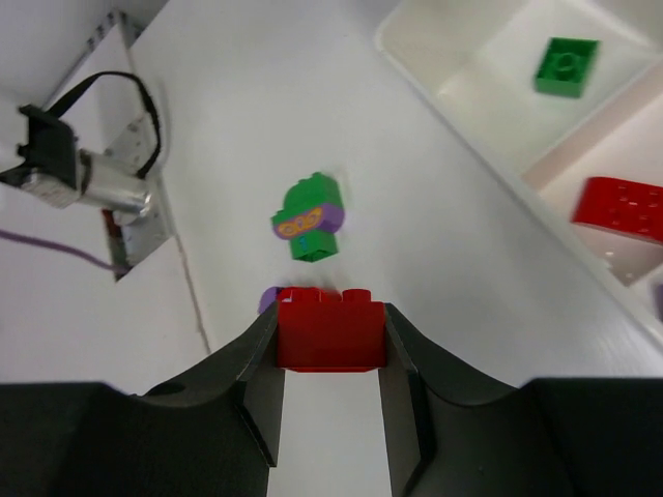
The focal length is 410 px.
**Question:** If you cut the photo vertically between the red lego near column 329, row 330 and the green brick near column 567, row 64, would the green brick near column 567, row 64 be on the left-hand piece?
[1] no [2] yes
**Answer:** 1

**Question:** After a quarter turn clockwise, is the green brick near column 567, row 64 above or below the red lego near column 329, row 330?
[1] below [2] above
**Answer:** 1

